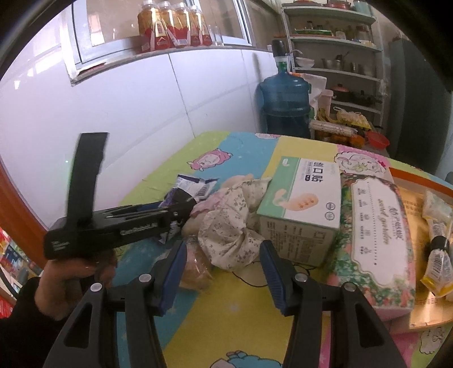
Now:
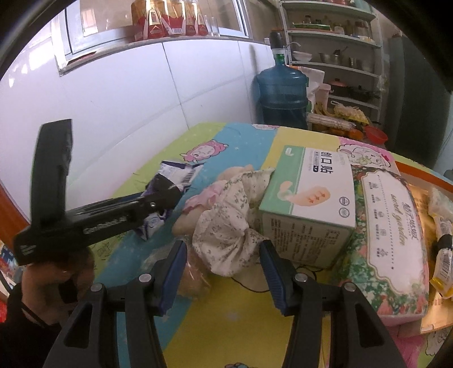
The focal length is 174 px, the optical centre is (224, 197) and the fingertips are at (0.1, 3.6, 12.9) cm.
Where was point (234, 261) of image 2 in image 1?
[232, 256]
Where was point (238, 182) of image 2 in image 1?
[238, 188]
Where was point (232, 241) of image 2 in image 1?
[232, 238]
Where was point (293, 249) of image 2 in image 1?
[287, 248]
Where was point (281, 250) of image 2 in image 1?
[278, 250]
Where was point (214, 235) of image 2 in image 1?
[215, 231]
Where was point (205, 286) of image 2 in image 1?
[209, 279]
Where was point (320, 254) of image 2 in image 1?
[311, 253]
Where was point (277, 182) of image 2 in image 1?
[273, 190]
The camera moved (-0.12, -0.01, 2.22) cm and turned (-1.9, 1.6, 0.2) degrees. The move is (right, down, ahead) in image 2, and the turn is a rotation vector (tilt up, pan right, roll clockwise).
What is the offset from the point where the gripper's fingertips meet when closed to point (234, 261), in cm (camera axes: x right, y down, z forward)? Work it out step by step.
Match in image 1: (232, 256)
Lens distortion: small
With the camera's turn undone = (232, 256) rotated by (1.9, -1.6, -0.2) degrees = (227, 250)
Shift in y = 250 - 261 = -11 px
Pixels from centre = 250 - 197 = 53 px
Depth = (focal length * move down - pixels from centre * move ahead) / shift = (174 * (-0.01) - 53 * 2.22) / (-11) = (-1.74 - 117.66) / (-11) = -119.4 / (-11) = 10.9 cm
Right of the camera ≈ 0.7 cm
Down from the camera ≈ 4.2 cm
Offset = (right, down, depth) - fingertips = (0.7, 4.2, 10.9) - (0.1, 3.6, 12.9) = (0.6, 0.6, -2.0) cm
Between the fingers? yes
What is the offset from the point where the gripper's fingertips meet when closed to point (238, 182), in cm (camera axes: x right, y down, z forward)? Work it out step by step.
Match in image 1: (238, 188)
Lens distortion: small
With the camera's turn undone = (238, 188) rotated by (1.9, -1.6, -0.2) degrees = (233, 182)
Shift in x = 233 - 238 = -5 px, too small to triangulate
Estimated depth ≈ 11.9 cm
Right of the camera = (x - centre x) * depth / focal length = (238 - 224) * 11.9 / 174 = 1.0 cm
Down from the camera = (y - centre y) * depth / focal length = (182 - 197) * 11.9 / 174 = -1.0 cm
Offset = (right, down, depth) - fingertips = (1.0, -1.0, 11.9) - (0.1, 3.6, 12.9) = (0.9, -4.6, -1.0) cm
Between the fingers? no
